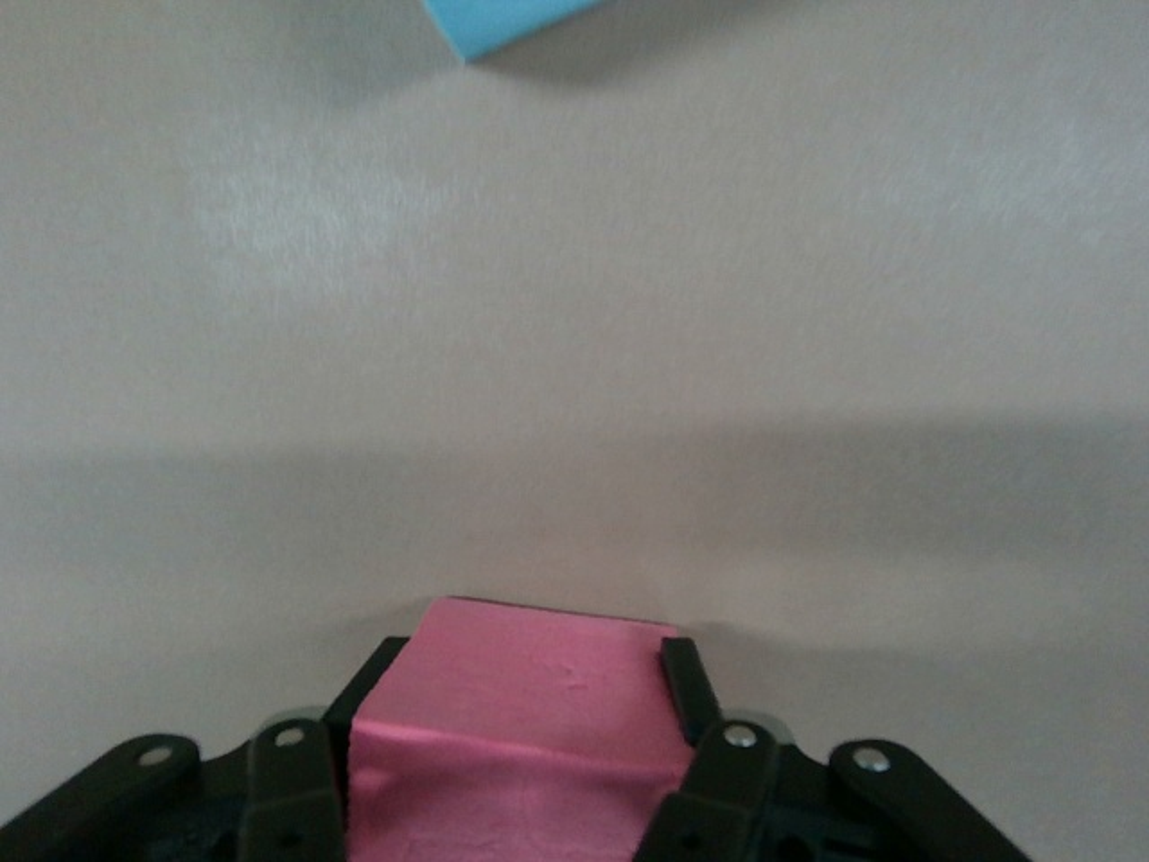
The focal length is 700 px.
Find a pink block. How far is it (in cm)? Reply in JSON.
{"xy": [516, 737], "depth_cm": 11.3}
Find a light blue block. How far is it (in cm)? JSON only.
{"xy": [476, 27], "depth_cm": 14.1}
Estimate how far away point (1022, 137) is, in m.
0.15
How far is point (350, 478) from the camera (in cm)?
17.0
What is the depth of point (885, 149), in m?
0.15
